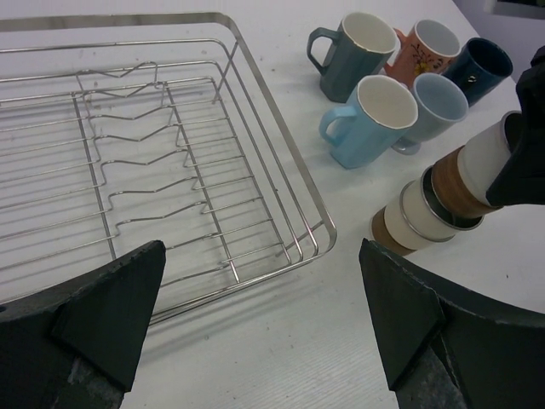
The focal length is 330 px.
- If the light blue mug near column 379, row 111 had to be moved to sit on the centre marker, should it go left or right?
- Left.
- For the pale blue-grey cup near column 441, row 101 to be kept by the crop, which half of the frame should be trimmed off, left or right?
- Left.
